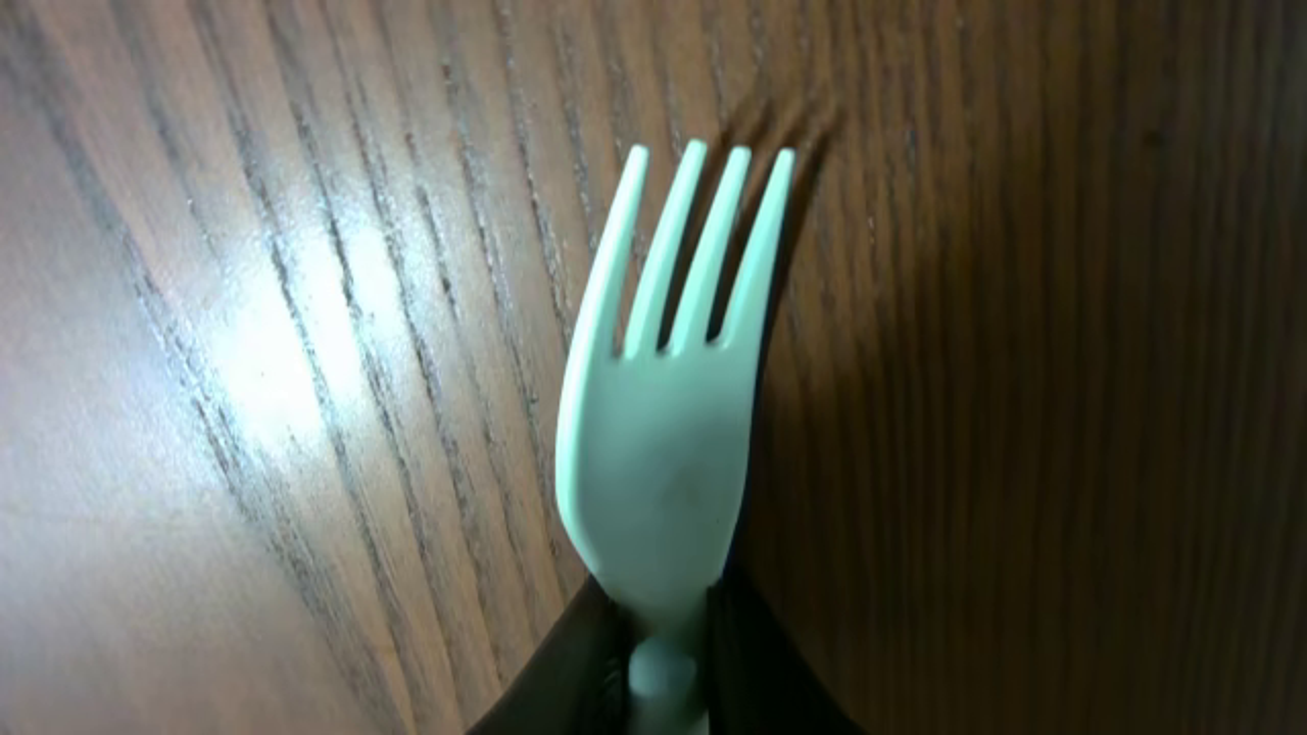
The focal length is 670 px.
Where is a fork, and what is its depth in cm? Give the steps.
Pixel: (656, 411)
Opposite edges: (562, 401), (748, 430)
Size in pixels = √((748 − 562)² + (430 − 401)²) = 188 px
Actual size ≈ 2.3 cm
Distance from the camera = focal length × actual size ÷ size in pixels = 670 × 2.3 ÷ 188 = 8.2 cm
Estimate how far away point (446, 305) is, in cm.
8.1
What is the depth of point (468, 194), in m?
0.077
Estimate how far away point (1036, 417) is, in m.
0.086
